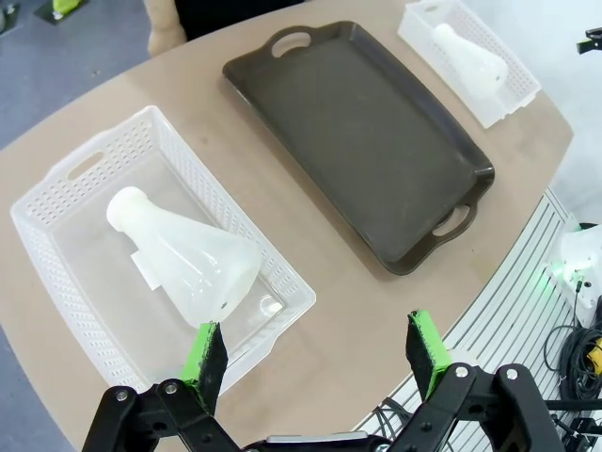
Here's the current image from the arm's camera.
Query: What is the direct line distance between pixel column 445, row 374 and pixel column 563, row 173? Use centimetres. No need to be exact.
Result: 175
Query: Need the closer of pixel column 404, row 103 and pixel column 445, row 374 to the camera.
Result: pixel column 445, row 374
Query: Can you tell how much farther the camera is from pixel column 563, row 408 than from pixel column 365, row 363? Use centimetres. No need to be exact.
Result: 10
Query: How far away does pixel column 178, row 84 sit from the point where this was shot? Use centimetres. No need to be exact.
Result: 45
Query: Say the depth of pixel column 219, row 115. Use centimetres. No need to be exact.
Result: 45
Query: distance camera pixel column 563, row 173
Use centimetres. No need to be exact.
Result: 129
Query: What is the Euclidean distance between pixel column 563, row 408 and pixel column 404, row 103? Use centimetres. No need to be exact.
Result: 70
